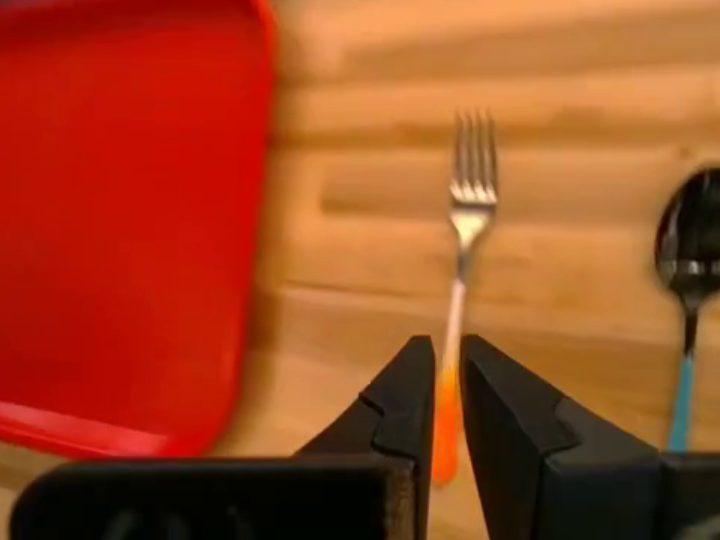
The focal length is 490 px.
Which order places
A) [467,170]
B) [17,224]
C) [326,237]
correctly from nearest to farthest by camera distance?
[467,170] → [326,237] → [17,224]

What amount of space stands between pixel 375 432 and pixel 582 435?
2.7cm

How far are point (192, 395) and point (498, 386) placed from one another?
30.8cm

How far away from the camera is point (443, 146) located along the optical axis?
294 millimetres

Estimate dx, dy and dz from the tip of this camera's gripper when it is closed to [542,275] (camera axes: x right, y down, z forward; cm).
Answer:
(8.2, -1.6, 15.6)

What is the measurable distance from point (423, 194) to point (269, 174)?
0.371ft

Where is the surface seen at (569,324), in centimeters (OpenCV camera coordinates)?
(11.4, 3.0, 25.5)

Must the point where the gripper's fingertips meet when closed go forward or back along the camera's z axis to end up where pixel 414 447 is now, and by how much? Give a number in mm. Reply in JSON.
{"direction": "back", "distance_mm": 48}

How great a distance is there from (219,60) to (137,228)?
14.0cm

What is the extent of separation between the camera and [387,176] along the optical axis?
0.31 metres

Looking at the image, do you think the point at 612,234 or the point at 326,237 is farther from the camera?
the point at 326,237

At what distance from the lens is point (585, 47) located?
26.6 cm

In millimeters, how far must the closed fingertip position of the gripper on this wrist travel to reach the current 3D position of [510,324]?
173

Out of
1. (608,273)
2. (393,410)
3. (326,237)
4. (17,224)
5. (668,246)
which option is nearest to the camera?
(393,410)

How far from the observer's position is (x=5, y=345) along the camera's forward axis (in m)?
0.42

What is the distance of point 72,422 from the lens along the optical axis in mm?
381

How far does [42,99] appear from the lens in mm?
439

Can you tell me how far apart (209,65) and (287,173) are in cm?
11.2

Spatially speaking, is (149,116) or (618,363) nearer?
(618,363)

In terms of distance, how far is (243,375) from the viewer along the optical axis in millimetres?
332

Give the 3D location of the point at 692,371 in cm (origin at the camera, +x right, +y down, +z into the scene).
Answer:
(16.7, 5.1, 22.8)

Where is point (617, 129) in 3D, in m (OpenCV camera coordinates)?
(0.142, -0.077, 0.255)

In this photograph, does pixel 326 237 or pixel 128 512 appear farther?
pixel 326 237

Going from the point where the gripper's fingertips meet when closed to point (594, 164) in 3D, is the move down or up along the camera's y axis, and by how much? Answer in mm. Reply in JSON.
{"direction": "up", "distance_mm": 77}

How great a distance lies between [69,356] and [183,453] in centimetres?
13.4

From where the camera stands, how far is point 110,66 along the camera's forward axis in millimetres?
412

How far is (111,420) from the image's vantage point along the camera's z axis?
0.37 m
